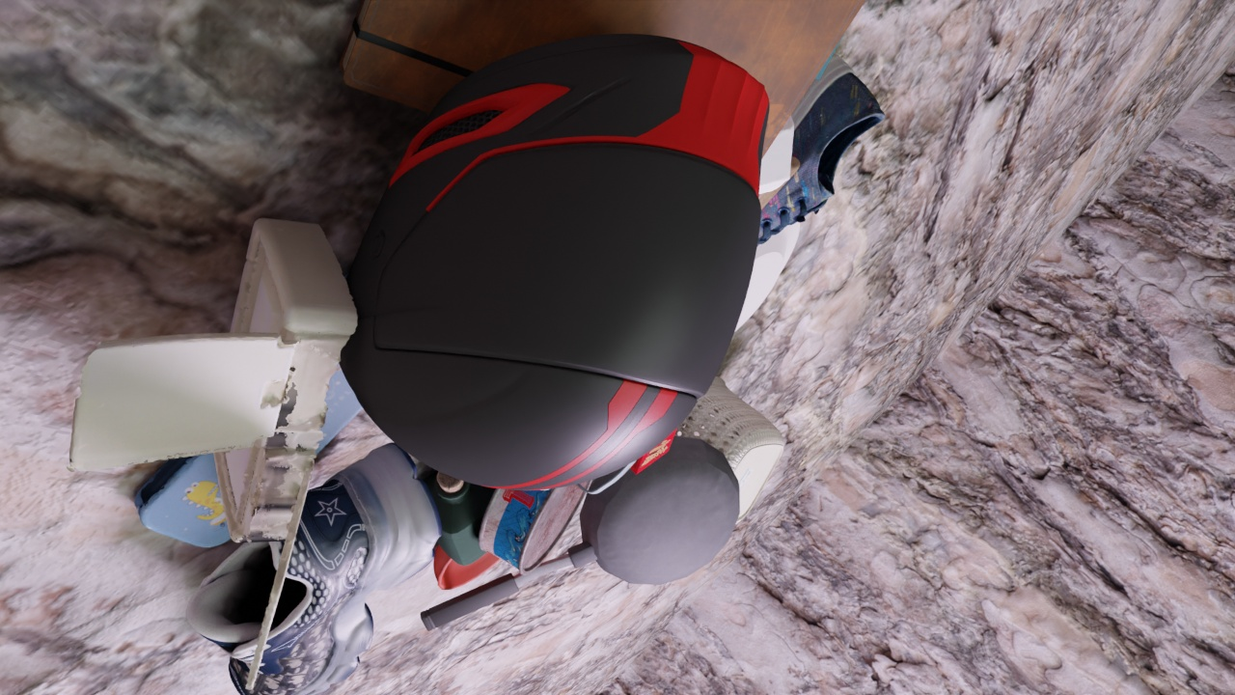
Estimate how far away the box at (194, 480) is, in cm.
52.3
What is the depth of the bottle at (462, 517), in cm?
77.5
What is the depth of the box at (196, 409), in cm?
40.0
